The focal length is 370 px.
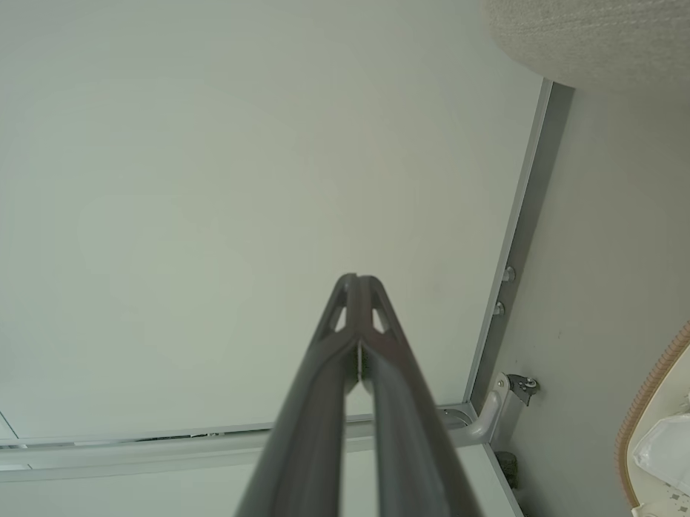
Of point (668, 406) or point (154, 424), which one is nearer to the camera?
point (668, 406)

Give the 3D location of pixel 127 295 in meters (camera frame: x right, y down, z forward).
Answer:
(-0.408, 0.069, 0.696)

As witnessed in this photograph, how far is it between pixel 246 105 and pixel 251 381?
0.576 meters

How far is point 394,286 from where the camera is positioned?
751 millimetres

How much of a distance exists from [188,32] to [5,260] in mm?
502

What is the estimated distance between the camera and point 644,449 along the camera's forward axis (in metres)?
0.361

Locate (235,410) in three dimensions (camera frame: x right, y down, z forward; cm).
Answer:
(-26.5, 36.7, 87.6)

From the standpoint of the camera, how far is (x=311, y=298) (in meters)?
0.746

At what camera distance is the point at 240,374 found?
82.2 centimetres

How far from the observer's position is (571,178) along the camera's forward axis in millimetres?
662

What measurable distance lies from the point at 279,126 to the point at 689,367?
22.57 inches

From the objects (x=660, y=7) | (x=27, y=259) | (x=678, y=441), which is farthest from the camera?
(x=27, y=259)

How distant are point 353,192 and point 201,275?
322mm

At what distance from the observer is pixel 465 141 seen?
615 millimetres

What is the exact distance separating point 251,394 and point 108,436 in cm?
38.6

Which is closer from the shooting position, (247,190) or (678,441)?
(678,441)

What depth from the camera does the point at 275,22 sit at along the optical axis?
20.36 inches

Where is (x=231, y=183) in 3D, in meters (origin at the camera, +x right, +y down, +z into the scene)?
(-0.186, -0.123, 0.620)

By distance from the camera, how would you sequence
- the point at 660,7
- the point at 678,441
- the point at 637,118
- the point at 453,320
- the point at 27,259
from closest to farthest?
the point at 660,7
the point at 678,441
the point at 637,118
the point at 27,259
the point at 453,320

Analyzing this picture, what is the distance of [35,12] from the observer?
483 mm

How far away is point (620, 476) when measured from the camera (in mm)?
380

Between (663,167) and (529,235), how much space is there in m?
0.328

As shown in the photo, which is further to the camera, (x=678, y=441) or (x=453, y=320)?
(x=453, y=320)
